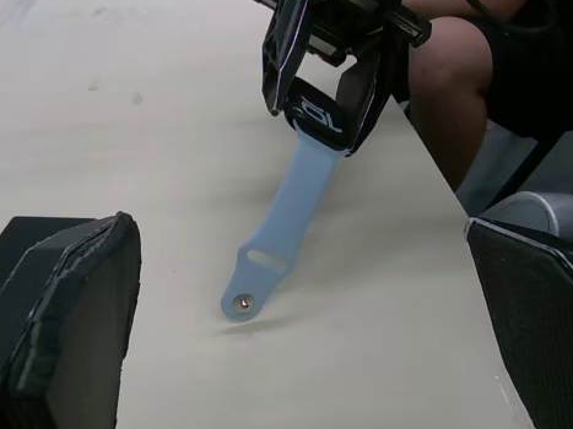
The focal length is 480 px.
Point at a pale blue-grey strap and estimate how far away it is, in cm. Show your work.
Pixel: (269, 255)
Edges: (237, 320), (320, 144)
Apparent span = sqrt((320 - 237)^2 + (320 - 144)^2) = 195 px
Actual span: about 8.7 cm
Distance = focal length * actual span / apparent span = 480 * 8.7 / 195 = 21.4 cm
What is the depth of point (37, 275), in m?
0.067
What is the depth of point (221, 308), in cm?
21.9
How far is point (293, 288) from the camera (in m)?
0.232
